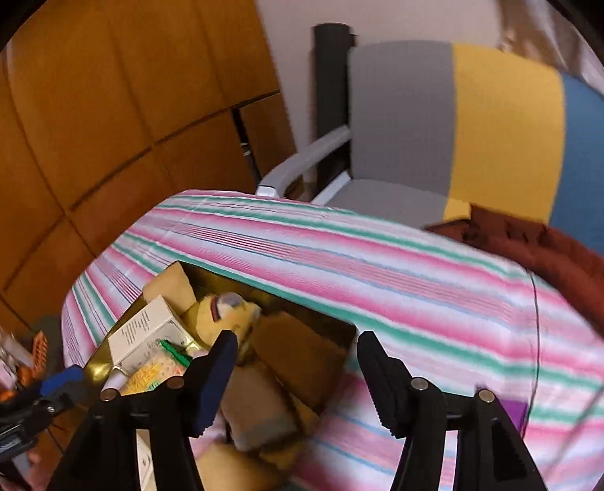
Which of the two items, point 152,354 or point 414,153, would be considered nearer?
point 152,354

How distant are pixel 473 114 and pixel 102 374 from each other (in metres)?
1.013

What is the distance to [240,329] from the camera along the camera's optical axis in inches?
8.69

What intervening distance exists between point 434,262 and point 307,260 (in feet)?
0.549

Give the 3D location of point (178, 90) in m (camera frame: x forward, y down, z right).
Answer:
(0.701, -0.602, -0.457)

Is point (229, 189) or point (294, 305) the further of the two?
point (229, 189)

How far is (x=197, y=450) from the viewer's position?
133mm

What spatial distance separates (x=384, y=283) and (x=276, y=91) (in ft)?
4.060

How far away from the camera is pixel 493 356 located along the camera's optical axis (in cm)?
16.8

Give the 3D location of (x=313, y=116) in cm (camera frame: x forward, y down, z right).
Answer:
(118.1, -69.8, 6.4)

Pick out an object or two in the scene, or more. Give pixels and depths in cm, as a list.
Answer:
- brown stuffed toy (293, 349): 17.8 cm

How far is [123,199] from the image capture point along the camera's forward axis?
0.659 m

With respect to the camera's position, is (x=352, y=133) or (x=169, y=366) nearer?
(x=169, y=366)

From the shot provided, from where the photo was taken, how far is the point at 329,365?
167mm

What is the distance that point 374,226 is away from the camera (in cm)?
35.0

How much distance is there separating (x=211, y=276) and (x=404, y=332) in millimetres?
223

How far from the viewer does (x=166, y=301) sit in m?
0.262

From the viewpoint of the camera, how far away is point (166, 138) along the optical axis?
0.736m
